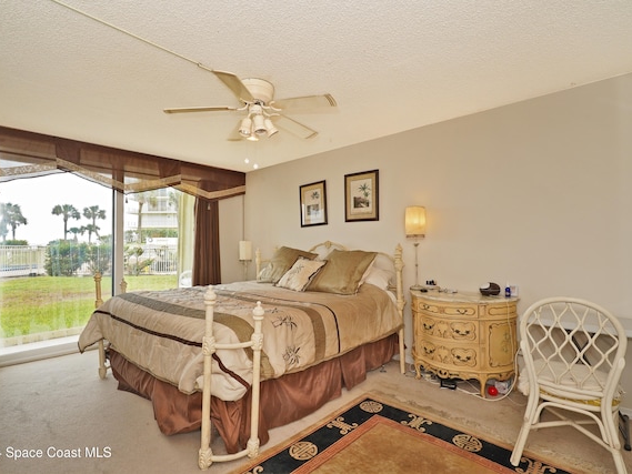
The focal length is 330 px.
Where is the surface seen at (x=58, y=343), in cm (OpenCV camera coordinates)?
(-315, 130, 403)

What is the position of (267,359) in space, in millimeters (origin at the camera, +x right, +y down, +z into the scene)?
(-324, 810, 2180)

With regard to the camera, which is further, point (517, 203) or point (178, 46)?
point (517, 203)

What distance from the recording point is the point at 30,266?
3832 millimetres

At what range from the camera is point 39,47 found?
6.78 ft

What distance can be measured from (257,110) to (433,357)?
2.54 meters

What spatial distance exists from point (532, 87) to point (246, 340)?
296 cm

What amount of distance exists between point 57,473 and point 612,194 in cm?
417

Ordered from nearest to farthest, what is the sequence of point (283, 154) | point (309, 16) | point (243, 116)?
point (309, 16)
point (243, 116)
point (283, 154)

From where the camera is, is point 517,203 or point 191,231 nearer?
point 517,203

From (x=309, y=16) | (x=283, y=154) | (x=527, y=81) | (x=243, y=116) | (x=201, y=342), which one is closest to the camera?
(x=309, y=16)

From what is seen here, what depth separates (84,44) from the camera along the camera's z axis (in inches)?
80.5

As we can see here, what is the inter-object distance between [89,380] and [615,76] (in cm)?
524

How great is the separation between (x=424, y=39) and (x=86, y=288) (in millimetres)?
4600

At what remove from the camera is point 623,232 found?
2479 mm

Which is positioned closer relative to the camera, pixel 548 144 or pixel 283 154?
pixel 548 144

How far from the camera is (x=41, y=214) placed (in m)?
3.91

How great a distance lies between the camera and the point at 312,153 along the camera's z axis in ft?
15.2

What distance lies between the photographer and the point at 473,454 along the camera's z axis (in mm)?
2016

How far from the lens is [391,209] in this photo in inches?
151

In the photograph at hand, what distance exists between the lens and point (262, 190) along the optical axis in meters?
5.45

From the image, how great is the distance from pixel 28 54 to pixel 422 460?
3.57 meters

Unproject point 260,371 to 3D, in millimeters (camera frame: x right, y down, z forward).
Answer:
(-359, 869, 2127)
